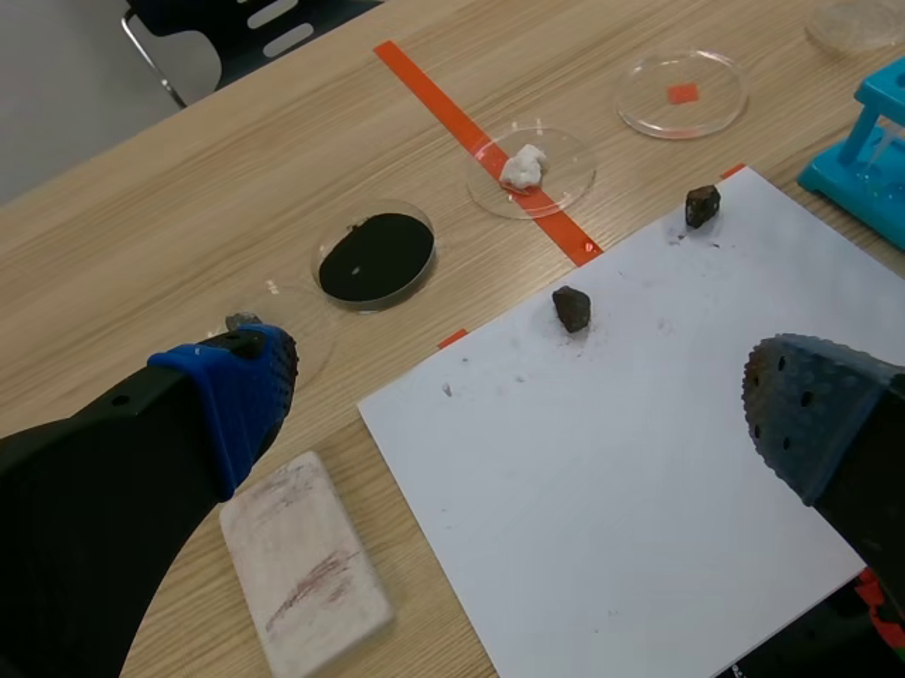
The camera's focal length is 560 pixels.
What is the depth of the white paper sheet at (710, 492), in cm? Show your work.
Real span ≈ 21.2 cm
Edges: (574, 273), (789, 620)
Apparent span = √((789 - 574)² + (620 - 273)²) = 408 px
Depth = focal length × real span / apparent span = 560 × 21.2 / 408 = 29.1 cm
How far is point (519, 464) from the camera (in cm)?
29.8
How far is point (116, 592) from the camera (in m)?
0.07
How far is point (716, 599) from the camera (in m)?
0.25
